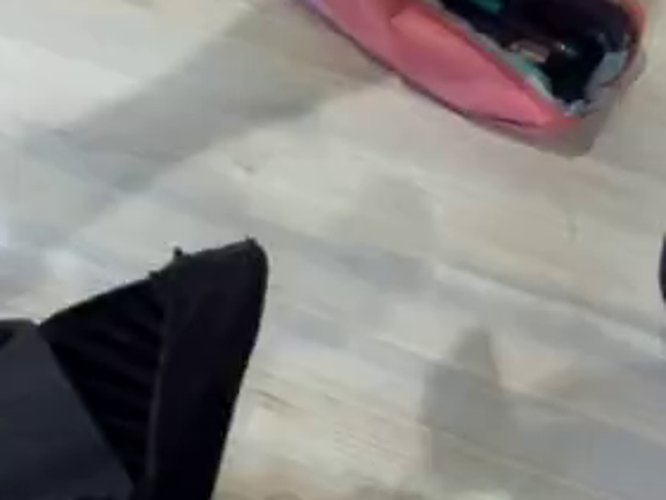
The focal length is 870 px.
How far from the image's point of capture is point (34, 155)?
0.57 m

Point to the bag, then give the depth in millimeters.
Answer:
(437, 24), 465 millimeters

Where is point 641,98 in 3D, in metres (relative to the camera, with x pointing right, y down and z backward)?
(0.187, -0.093, -0.506)

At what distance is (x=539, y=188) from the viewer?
512 mm

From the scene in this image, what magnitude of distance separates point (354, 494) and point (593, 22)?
0.991ft

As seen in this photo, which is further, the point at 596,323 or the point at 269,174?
the point at 269,174

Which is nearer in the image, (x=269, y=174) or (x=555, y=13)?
(x=555, y=13)

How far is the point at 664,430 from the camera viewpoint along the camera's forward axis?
0.48m

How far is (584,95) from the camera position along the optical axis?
0.48 m

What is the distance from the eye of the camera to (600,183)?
1.659ft

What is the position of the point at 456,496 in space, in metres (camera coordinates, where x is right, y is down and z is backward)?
(0.072, 0.142, -0.504)

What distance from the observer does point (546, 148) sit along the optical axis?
0.51m

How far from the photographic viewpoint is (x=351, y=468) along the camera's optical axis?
1.695ft

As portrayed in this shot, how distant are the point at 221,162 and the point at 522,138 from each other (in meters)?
0.19

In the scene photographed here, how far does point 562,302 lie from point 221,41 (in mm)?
268

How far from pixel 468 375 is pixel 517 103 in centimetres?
16.3

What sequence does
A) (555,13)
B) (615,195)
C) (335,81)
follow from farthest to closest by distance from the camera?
(335,81) → (615,195) → (555,13)

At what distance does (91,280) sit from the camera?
21.95 inches
